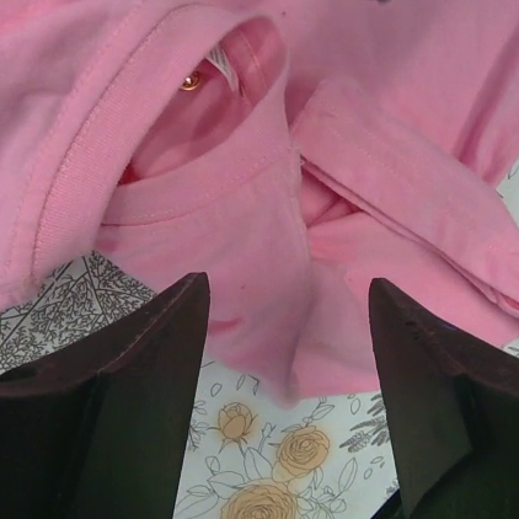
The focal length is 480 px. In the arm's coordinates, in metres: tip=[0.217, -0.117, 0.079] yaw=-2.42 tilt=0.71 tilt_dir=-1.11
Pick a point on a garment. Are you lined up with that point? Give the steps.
Garment: pixel (92, 143)
Where the gripper would land if it went straight down: (278, 273)
Offset right in the image ≈ -0.057 m
Offset up in the image ≈ 0.043 m
Image right, in the arm's axes = (cos(yaw), sin(yaw)) = (cos(-2.42), sin(-2.42)) = (-0.751, -0.661)
Image up, in the arm's axes = (-sin(yaw), cos(yaw)) = (0.661, -0.751)
Move = offset right × image right + offset up × image up = -0.057 × (-0.751, -0.661) + 0.043 × (0.661, -0.751) = (0.071, 0.005) m
New position = tip + move = (0.217, -0.117) + (0.071, 0.005) = (0.288, -0.112) m
Distance to move = √(0.071² + 0.005²) = 0.071 m
Lined up (within 0.02 m)? 0.071 ≥ 0.02, so no
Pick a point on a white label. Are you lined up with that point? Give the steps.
White label: pixel (218, 58)
Where the gripper would land if it went straight down: (278, 273)
Offset right in the image ≈ -0.018 m
Offset up in the image ≈ 0.072 m
Image right, in the arm's axes = (cos(yaw), sin(yaw)) = (cos(-2.42), sin(-2.42)) = (-0.751, -0.661)
Image up, in the arm's axes = (-sin(yaw), cos(yaw)) = (0.661, -0.751)
Move = offset right × image right + offset up × image up = -0.018 × (-0.751, -0.661) + 0.072 × (0.661, -0.751) = (0.061, -0.042) m
New position = tip + move = (0.217, -0.117) + (0.061, -0.042) = (0.278, -0.159) m
Distance to move = √(0.061² + (-0.042)²) = 0.074 m
Lined up (within 0.02 m)? 0.074 ≥ 0.02, so no
